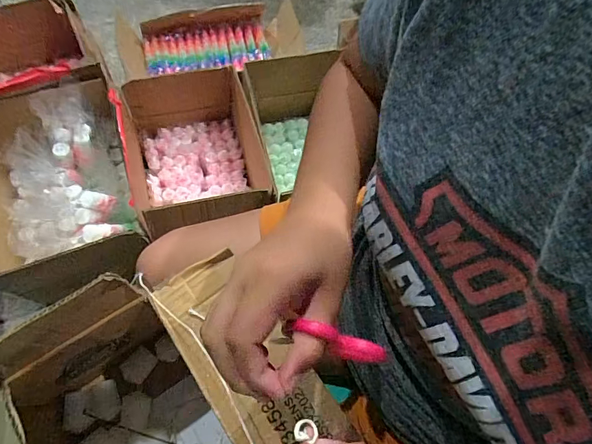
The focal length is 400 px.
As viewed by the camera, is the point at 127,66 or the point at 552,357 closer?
the point at 552,357

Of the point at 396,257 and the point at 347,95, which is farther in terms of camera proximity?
the point at 347,95

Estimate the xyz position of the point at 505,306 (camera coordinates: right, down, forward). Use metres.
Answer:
(0.110, 0.044, 0.220)

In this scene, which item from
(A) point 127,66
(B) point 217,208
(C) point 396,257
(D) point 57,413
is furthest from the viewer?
(A) point 127,66

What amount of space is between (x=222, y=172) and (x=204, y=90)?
20.0 centimetres

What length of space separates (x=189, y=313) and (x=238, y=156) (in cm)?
67.4

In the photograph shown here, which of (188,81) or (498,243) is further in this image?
(188,81)

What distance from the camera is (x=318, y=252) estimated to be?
234 millimetres

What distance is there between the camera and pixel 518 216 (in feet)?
0.672

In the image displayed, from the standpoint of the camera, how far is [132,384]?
1.707ft

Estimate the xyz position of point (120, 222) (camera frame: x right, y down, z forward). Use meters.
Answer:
(-0.395, 0.002, 0.860)

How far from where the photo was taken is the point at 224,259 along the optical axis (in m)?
0.406

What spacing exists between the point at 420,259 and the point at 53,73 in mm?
881

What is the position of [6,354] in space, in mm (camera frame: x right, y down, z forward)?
(-243, 111, 312)

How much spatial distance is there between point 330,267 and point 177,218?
570 mm

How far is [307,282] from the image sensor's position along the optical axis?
0.735ft

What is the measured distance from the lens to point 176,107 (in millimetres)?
953

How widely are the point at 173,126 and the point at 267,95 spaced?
254 mm

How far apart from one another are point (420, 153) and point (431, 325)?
10.4 centimetres

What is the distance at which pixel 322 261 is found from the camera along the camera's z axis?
0.760 feet

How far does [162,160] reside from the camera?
0.967m

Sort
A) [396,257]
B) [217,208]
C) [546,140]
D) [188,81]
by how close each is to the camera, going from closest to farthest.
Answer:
[546,140], [396,257], [217,208], [188,81]

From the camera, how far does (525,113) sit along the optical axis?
7.70 inches
